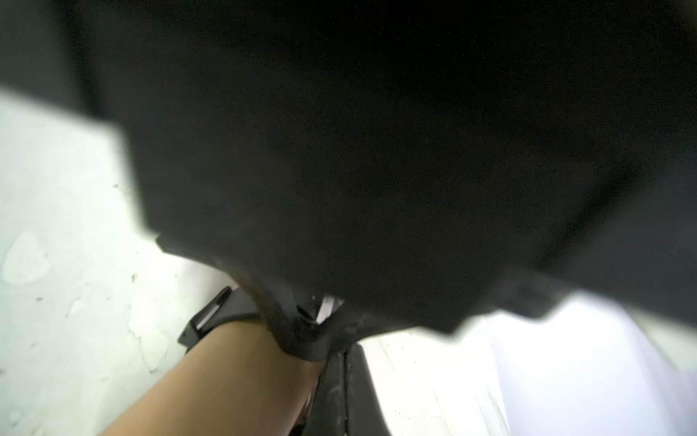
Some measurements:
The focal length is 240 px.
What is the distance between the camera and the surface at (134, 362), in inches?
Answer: 4.1 in
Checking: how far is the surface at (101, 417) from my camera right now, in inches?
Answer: 3.7 in
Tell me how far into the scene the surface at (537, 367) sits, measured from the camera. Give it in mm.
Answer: 429 mm
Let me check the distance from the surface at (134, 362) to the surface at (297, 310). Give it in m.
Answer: 0.083 m
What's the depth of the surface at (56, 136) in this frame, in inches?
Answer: 4.1 in
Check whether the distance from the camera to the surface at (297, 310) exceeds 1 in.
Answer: Yes
